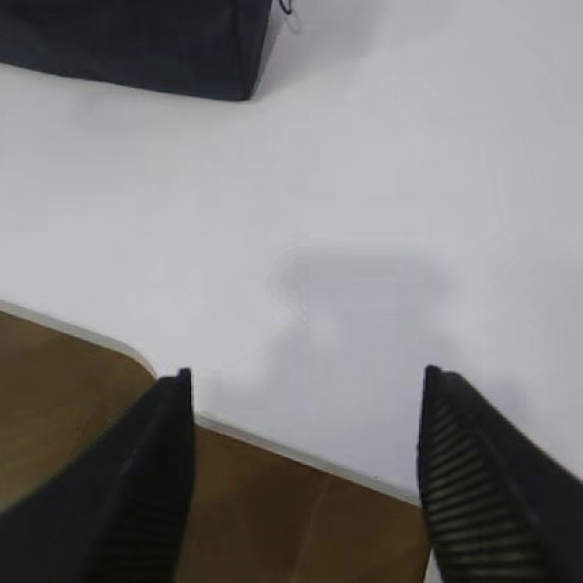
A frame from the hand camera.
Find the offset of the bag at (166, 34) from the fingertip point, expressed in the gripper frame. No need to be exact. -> 87 millimeters left, then 36 millimeters up, then 385 millimeters forward.
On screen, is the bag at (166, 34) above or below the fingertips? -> Above.
